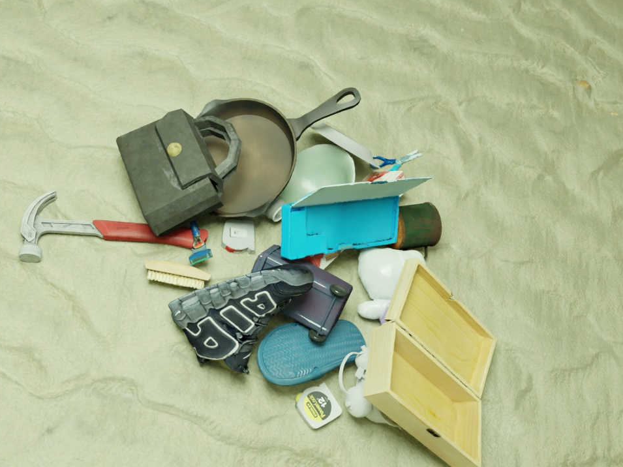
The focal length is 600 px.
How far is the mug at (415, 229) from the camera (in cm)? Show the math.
Edges: (389, 245), (436, 208)
True size parallel to the image plane ≈ 11.4 cm
Size in the image = √((436 − 389)² + (245 − 208)²) = 60 px
Depth = focal length × true size / size in the image = 600 × 11.4 / 60 = 114.0 cm
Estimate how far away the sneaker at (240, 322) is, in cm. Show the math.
Edges: (173, 322), (313, 277)
True size parallel to the image plane ≈ 22.9 cm
Size in the image = √((313 − 173)² + (322 − 277)²) = 147 px
Depth = focal length × true size / size in the image = 600 × 22.9 / 147 = 93.5 cm
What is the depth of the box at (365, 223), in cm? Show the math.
Edges: (282, 205), (420, 184)
True size parallel to the image plane ≈ 23.3 cm
Size in the image = √((420 − 282)² + (205 − 184)²) = 140 px
Depth = focal length × true size / size in the image = 600 × 23.3 / 140 = 99.9 cm
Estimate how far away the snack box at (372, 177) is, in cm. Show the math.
Edges: (392, 170), (313, 264)
True size parallel to the image plane ≈ 22.8 cm
Size in the image = √((392 − 313)² + (264 − 170)²) = 123 px
Depth = focal length × true size / size in the image = 600 × 22.8 / 123 = 111.2 cm
